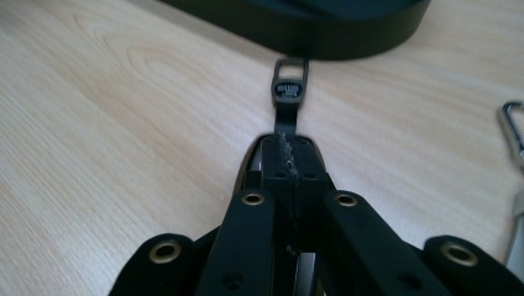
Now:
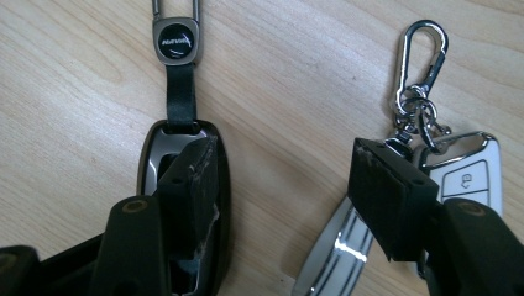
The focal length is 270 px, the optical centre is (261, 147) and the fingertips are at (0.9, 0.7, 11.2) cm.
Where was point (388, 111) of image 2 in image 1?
[518, 170]
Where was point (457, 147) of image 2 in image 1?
out of view
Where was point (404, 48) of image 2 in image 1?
[508, 120]
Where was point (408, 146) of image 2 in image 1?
out of view
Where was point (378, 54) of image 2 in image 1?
[485, 126]
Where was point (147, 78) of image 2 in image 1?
[258, 117]
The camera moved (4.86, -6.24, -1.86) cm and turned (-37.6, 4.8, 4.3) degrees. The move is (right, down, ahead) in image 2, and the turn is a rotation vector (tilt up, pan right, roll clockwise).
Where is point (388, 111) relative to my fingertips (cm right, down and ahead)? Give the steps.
Match in image 1: (518, 170)
Lens distortion: small
With the camera's turn undone = (518, 170) rotated by (37.6, -4.8, -4.3) degrees = (518, -44)
Shift in y = -44 - 111 = -155 px
Pixels from centre = -44 - 147 = -191 px
Depth = (focal length * move down - pixels from centre * move ahead) / shift = (270 * (-6.24) - (-191) * (-1.86)) / (-155) = (-1684.8 - 355.26) / (-155) = -2040.06 / (-155) = 13.2 cm
Right of the camera = (x - centre x) * depth / focal length = (388 - 261) * 13.2 / 270 = 6.2 cm
Down from the camera = (y - centre y) * depth / focal length = (111 - 147) * 13.2 / 270 = -1.8 cm
From the fingertips = (right, down, depth) - fingertips = (6.2, -1.8, 13.2) - (0.9, 0.7, 11.2) = (5.3, -2.5, 2.0) cm
Between the fingers? no
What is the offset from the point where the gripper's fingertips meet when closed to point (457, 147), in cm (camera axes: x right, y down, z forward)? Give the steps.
Match in image 1: out of view, so can't triangulate
Estimated depth ≈ 11.8 cm
Right of the camera = (x - centre x) * depth / focal length = (457 - 261) * 11.8 / 270 = 8.6 cm
Down from the camera = (y - centre y) * depth / focal length = (147 - 147) * 11.8 / 270 = 0.0 cm
From the fingertips = (right, down, depth) - fingertips = (8.6, 0.0, 11.8) - (0.9, 0.7, 11.2) = (7.7, -0.7, 0.6) cm
Between the fingers? no
